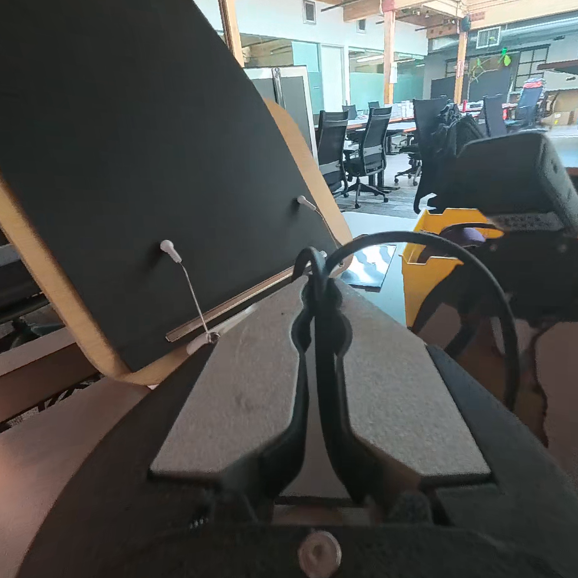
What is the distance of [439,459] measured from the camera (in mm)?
62

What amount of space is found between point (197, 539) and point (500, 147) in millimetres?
191

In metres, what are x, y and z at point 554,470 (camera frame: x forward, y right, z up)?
(0.058, 0.050, -0.034)

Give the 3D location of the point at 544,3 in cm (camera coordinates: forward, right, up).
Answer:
(489.6, 367.3, 402.1)

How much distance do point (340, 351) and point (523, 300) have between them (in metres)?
0.160

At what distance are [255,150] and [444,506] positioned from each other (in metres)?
0.412

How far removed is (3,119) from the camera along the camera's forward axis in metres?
0.276

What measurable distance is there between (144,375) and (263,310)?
0.657ft

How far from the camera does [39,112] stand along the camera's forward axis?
0.962 ft

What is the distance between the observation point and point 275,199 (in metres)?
0.411

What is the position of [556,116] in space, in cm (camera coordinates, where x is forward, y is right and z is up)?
(457.7, 367.5, 232.0)

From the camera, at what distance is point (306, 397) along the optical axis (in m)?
0.092

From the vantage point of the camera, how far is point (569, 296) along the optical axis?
180 millimetres

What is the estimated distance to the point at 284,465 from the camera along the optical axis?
0.069 metres

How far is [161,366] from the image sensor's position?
283 mm

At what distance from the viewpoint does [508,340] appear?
6.10 inches
